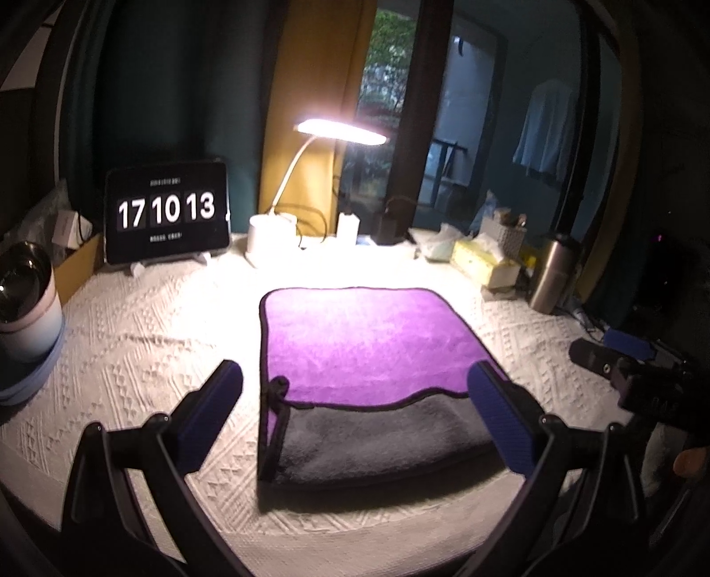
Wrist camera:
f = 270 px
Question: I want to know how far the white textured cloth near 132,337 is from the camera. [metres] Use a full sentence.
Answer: The distance between the lens and the white textured cloth near 132,337 is 0.249 metres.

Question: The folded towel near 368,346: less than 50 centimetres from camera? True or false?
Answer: True.

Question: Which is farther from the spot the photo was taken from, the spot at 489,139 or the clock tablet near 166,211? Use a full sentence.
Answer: Given the spot at 489,139 and the clock tablet near 166,211, the farther one from the lens is the spot at 489,139.

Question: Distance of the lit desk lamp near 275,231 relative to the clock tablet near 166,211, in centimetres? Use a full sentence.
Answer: The Euclidean distance from the clock tablet near 166,211 to the lit desk lamp near 275,231 measures 21.4 centimetres.

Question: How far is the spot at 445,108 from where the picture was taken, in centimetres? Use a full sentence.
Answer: Measured from the camera, the spot at 445,108 is 227.2 centimetres away.

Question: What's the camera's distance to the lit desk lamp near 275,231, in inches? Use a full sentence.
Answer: Measured from the camera, the lit desk lamp near 275,231 is 18.3 inches away.

